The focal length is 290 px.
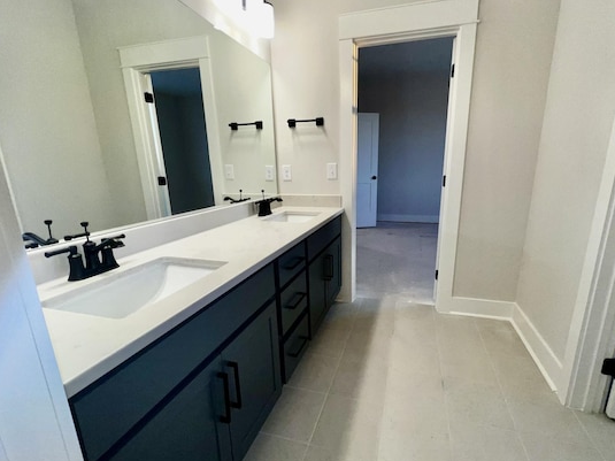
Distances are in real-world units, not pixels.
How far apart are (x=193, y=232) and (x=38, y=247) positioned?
0.65 m

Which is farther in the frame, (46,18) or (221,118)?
(221,118)

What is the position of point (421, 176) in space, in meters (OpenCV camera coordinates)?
(2.15, -1.00, 5.21)

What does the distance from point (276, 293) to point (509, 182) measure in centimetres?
175

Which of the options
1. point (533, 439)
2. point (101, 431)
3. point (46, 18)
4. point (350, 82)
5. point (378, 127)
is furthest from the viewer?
point (378, 127)

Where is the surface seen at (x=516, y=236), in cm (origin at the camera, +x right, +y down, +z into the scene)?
(150, 4, 192)

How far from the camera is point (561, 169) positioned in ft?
4.89

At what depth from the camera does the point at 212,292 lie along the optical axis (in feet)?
2.71

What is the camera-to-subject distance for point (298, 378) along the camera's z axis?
1.58 meters

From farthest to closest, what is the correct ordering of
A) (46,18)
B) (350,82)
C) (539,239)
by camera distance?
(350,82) → (539,239) → (46,18)

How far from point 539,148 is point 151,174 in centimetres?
225

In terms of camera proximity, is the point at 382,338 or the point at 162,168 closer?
the point at 162,168

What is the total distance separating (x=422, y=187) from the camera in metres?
5.24

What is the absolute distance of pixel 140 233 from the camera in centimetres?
127

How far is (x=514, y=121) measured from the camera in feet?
5.87

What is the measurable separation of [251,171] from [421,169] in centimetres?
403

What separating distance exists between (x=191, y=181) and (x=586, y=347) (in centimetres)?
210

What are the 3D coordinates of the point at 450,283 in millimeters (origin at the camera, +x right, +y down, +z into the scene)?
(1119, 415, 2133)

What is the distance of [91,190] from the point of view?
1.10 meters

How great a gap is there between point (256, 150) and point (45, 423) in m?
1.94

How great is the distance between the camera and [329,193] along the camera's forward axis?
229cm

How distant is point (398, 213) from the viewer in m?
5.50

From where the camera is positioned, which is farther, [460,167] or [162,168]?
[460,167]
